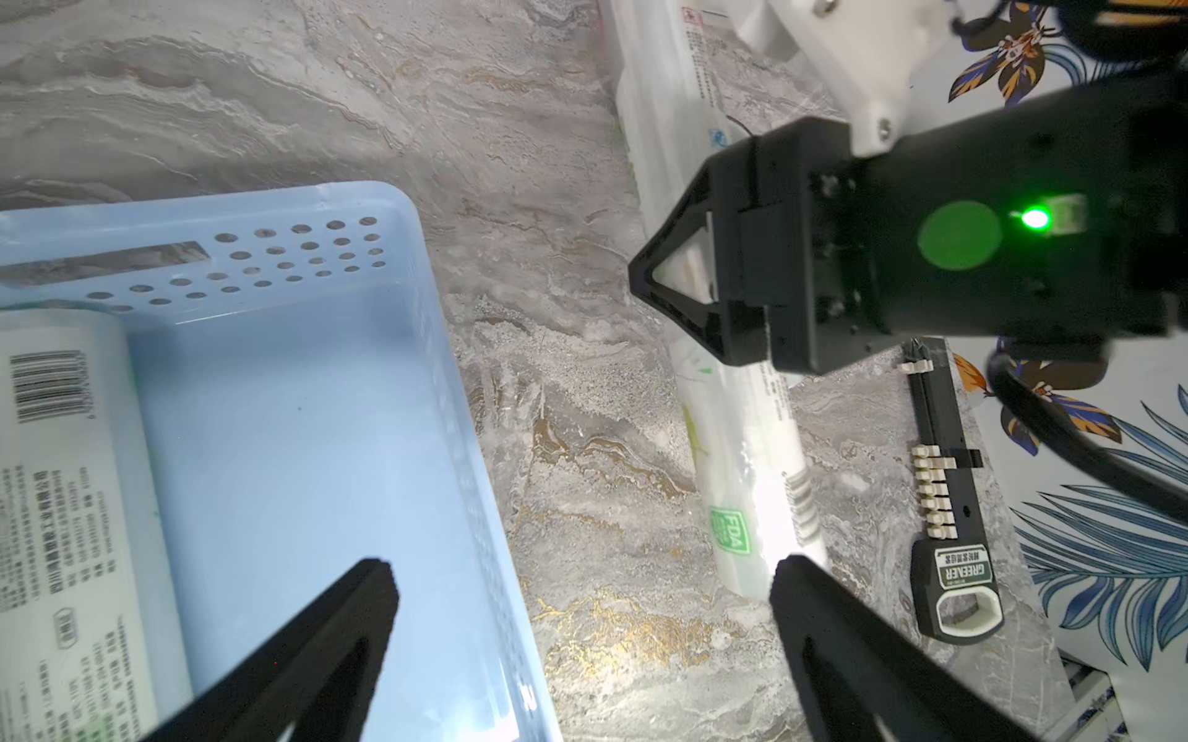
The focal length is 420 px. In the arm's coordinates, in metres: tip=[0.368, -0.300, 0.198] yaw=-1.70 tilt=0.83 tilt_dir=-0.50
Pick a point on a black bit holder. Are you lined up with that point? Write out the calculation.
Black bit holder: at (950, 566)
Where the gripper would land if lowered vertically: (503, 534)
Error right in the image ~ 0.409 m
Error up in the image ~ -0.048 m
Image right, in the arm's axes = (cos(yaw), sin(yaw)) = (cos(-1.70), sin(-1.70)) = (-0.129, -0.992)
Image up, in the arm's axes = (-sin(yaw), cos(yaw)) = (0.992, -0.129)
Move = error right * image right + error up * image up = 0.409 * (-0.129, -0.992) + (-0.048) * (0.992, -0.129) = (-0.100, -0.400) m
Target = tip + move = (0.368, -0.300) + (-0.100, -0.400) = (0.268, -0.700) m
Length of the move = sqrt((-0.100)**2 + (-0.400)**2) = 0.412 m
Lined up (within 0.02 m)? 0.412 >= 0.02, so no
